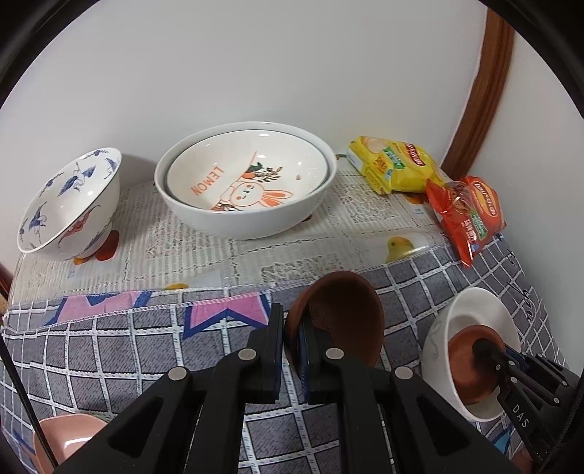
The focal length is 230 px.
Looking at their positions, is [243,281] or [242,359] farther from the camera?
[243,281]

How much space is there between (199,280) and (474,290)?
0.832ft

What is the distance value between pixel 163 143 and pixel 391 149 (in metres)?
0.339

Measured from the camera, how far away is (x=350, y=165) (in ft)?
1.144

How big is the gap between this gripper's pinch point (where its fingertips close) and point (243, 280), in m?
0.077

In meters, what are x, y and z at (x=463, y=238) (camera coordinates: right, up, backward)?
(0.222, 0.019, -0.221)

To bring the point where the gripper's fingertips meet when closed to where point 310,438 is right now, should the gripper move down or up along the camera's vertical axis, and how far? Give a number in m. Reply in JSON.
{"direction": "down", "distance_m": 0.105}

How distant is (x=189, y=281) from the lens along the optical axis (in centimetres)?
19.5

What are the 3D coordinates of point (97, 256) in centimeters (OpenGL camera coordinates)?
(-23.6, -0.4, -20.3)

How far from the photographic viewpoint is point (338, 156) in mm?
362

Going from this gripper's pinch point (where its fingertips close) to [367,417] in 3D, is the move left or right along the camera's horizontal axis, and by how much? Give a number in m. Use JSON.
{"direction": "right", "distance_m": 0.022}

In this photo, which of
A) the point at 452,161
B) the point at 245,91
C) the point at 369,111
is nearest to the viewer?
the point at 245,91

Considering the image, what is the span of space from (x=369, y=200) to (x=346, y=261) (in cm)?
12.3

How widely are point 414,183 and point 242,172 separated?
253mm

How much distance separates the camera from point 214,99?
0.242 m

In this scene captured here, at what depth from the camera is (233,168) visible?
28.7 centimetres

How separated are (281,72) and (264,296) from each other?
0.294 metres

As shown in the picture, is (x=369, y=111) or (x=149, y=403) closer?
(x=149, y=403)

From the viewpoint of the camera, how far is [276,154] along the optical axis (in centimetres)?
28.6

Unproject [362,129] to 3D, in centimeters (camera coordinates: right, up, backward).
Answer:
(13.3, 22.4, -34.3)

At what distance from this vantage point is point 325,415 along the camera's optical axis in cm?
13.9

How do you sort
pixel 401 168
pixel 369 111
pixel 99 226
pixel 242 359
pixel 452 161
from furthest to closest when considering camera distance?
pixel 452 161 > pixel 369 111 > pixel 401 168 > pixel 99 226 > pixel 242 359

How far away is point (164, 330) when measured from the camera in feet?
0.522

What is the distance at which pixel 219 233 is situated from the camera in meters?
0.194

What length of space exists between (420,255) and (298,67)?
0.989 ft

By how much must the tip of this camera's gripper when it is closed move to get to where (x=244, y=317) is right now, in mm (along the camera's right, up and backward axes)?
(-37, -19, -49)

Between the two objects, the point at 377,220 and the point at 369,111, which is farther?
the point at 369,111
